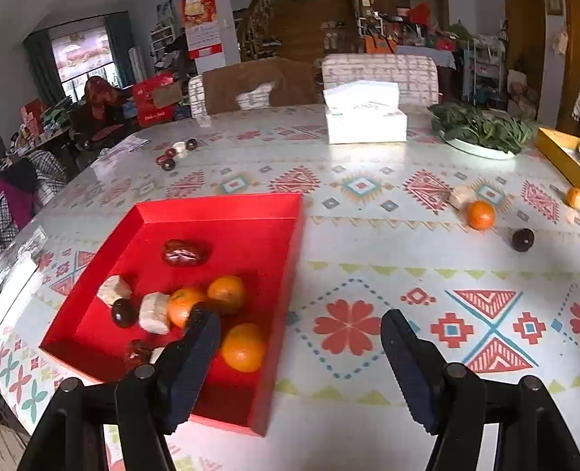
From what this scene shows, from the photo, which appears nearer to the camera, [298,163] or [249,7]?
[298,163]

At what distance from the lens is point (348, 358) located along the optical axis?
0.187m

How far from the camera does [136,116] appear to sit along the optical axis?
3.003 meters

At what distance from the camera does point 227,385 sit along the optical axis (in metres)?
0.180

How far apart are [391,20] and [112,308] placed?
3315 millimetres

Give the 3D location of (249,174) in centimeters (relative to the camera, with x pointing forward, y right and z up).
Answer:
(42.7, -6.2, 9.5)

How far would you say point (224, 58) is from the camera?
2.190 m

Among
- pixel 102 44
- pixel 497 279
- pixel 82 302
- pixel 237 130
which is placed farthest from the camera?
pixel 102 44

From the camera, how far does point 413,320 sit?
0.201 metres

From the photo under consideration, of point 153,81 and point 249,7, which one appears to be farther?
point 249,7

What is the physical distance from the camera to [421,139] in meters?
0.456

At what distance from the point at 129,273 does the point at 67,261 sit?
0.164 meters

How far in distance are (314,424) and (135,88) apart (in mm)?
3002

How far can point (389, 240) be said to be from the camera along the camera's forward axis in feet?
0.901

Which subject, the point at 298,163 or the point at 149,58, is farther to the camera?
the point at 149,58

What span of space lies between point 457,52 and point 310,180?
13.498 feet

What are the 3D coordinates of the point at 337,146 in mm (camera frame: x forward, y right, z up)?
(460, 80, 151)

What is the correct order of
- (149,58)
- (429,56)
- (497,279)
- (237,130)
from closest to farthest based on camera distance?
(497,279), (237,130), (429,56), (149,58)

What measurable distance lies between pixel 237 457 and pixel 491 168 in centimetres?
49.0

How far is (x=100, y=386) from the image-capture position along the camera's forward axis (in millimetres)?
64

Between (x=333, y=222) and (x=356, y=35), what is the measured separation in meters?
2.881

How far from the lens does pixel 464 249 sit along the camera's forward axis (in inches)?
9.72

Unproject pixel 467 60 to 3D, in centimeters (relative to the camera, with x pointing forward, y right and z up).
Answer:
(269.2, 236.0, 238.3)
